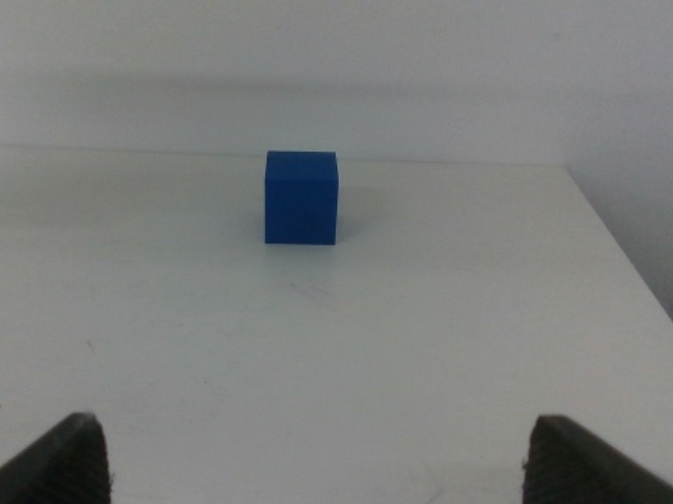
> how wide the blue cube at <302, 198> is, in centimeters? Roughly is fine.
Close to 5 cm.
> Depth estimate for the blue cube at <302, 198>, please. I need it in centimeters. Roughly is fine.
About 47 cm.
